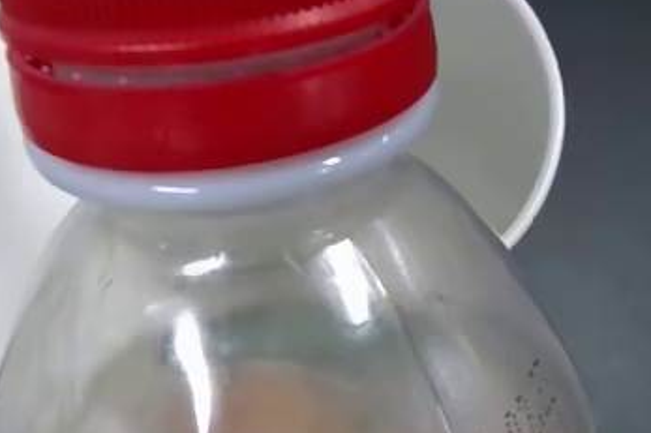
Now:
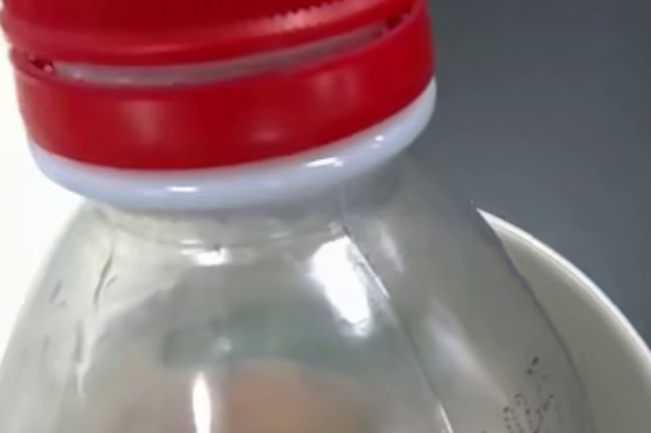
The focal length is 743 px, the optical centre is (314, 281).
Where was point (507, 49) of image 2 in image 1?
[595, 84]
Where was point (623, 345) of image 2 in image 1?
[529, 33]
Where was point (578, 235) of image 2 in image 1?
[633, 259]
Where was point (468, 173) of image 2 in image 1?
hidden
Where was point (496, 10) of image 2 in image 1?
[591, 48]
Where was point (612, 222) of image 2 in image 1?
out of view
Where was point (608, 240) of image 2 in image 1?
out of view
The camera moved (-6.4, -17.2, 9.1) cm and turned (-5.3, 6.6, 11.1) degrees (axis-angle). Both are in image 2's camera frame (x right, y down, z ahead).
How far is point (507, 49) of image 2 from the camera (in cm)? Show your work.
In image 1: (595, 84)
Lens distortion: small
Corrected for the turn = (595, 84) rotated by (5.3, -6.6, -11.1) degrees = (460, -26)
Parallax in y = -26 - 49 = -75 px
Pixels from centre = -26 - 281 = -307 px
Depth = (focal length * move down - pixels from centre * move ahead) / parallax = (743 * (-17.2) - (-307) * 9.1) / (-75) = (-12779.6 - (-2793.7)) / (-75) = -9985.9 / (-75) = 133.1 cm
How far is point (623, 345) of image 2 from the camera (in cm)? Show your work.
In image 1: (529, 33)
Lens distortion: small
Corrected for the turn = (529, 33) rotated by (5.3, -6.6, -11.1) degrees = (387, -69)
Parallax in y = -69 - 345 = -414 px
Pixels from centre = -69 - 281 = -350 px
Depth = (focal length * move down - pixels from centre * move ahead) / parallax = (743 * (-17.2) - (-350) * 9.1) / (-414) = (-12779.6 - (-3185)) / (-414) = -9594.6 / (-414) = 23.2 cm
